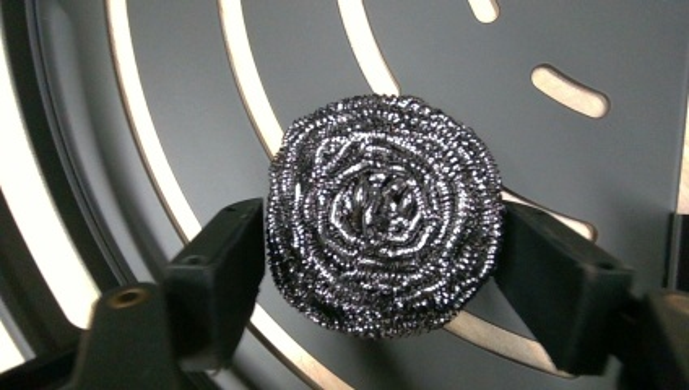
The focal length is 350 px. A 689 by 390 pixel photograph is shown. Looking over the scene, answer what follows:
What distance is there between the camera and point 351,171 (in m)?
0.070

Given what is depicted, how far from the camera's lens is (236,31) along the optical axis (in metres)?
0.119

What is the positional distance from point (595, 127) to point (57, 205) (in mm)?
182

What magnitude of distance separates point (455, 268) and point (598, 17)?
99 mm

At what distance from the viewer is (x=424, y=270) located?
6.8 centimetres

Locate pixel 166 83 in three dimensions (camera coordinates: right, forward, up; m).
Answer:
(-0.061, 0.120, 0.039)

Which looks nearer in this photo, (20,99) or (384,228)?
(384,228)

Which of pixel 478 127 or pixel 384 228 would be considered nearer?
pixel 384 228

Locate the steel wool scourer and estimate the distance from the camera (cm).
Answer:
[385,213], 6.8 cm

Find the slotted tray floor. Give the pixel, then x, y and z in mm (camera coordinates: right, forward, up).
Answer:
[571, 49], at (71, 109, 46)

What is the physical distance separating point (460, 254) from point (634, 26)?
3.95 inches

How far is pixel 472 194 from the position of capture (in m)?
0.069

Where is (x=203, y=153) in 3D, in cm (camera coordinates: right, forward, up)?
(-4.7, 11.9, 1.4)

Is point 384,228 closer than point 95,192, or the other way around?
point 384,228

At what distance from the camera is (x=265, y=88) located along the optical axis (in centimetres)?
11.8

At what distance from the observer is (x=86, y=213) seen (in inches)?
4.71

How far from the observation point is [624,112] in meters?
0.108

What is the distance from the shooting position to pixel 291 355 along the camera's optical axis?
116mm
